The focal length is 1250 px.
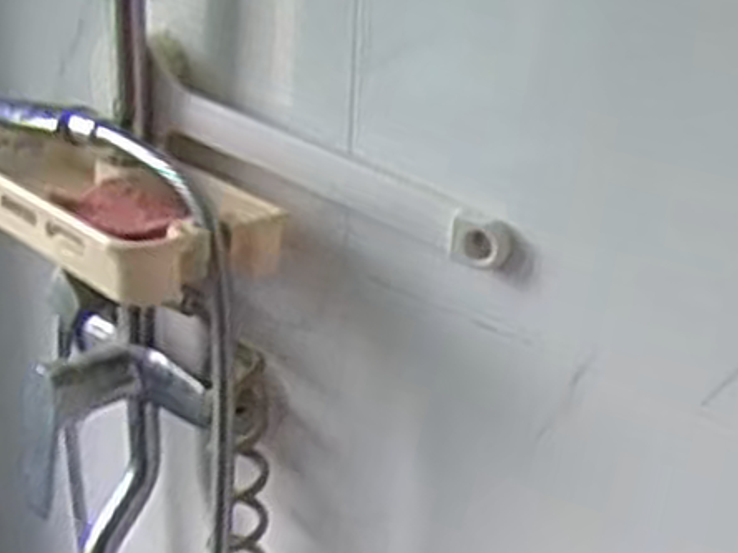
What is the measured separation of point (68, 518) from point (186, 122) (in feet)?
1.160

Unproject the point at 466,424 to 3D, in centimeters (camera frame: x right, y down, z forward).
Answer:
(5.7, 8.6, 72.6)

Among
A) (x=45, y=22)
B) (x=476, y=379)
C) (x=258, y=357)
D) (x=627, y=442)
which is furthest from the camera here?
(x=45, y=22)

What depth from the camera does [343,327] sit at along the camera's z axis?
30.60 inches

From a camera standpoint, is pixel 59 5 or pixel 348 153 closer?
pixel 348 153

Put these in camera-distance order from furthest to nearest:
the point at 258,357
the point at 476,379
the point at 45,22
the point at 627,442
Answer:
the point at 45,22 → the point at 258,357 → the point at 476,379 → the point at 627,442

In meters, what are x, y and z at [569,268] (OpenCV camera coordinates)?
(0.105, -0.004, 0.654)

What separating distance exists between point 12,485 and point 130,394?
35.9 centimetres

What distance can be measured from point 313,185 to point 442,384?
0.141 meters

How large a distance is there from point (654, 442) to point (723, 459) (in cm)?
3.6

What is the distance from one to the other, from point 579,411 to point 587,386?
0.050 ft

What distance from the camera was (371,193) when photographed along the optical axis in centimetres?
71.8

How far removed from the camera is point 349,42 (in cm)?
72.2

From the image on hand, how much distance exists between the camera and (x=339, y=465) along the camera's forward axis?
2.704 ft

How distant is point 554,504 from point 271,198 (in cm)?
24.7

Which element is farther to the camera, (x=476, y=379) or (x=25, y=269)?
(x=25, y=269)

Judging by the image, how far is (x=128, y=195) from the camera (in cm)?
80.3

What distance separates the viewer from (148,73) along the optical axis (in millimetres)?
817

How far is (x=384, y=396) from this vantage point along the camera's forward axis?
30.32 inches

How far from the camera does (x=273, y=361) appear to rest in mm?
826

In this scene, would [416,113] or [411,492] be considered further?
[411,492]

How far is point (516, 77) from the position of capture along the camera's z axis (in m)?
0.660

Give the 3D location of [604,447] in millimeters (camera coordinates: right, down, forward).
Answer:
(122, 89, 647)
